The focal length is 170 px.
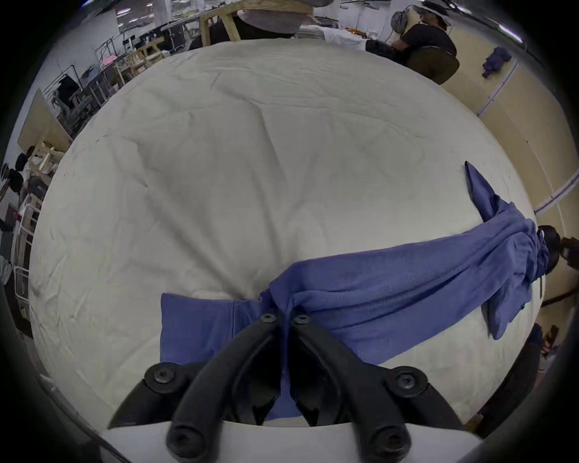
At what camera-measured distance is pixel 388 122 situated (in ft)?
0.550

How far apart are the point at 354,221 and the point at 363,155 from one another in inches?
2.78

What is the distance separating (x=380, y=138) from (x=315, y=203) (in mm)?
119

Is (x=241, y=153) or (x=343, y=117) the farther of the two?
(x=343, y=117)

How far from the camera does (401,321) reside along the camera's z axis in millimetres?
118

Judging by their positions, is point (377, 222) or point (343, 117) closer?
point (377, 222)

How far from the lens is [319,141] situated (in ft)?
0.462

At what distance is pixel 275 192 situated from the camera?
0.393 feet

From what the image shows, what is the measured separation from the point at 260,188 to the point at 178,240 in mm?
70

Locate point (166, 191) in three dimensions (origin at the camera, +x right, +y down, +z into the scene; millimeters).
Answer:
(-101, -33, 115)

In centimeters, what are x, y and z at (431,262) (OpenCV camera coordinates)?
(13.1, 2.7, 12.2)

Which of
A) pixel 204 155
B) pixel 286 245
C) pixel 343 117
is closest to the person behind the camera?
pixel 286 245

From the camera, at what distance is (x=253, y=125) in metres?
0.144

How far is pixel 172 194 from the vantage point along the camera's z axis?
0.115 meters

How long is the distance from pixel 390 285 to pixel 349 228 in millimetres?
60

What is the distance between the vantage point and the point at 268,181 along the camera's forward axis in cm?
12.3

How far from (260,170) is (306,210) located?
0.159ft

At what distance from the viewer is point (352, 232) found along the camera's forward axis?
0.372 feet

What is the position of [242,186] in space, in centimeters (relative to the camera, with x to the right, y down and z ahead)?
(-3.4, -3.4, 12.0)

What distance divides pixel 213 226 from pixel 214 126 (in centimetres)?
11.3

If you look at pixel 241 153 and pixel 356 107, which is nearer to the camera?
pixel 241 153

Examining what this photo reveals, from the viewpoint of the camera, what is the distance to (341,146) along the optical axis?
14.1 centimetres

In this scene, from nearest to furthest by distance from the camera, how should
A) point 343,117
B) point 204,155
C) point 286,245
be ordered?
point 286,245
point 204,155
point 343,117
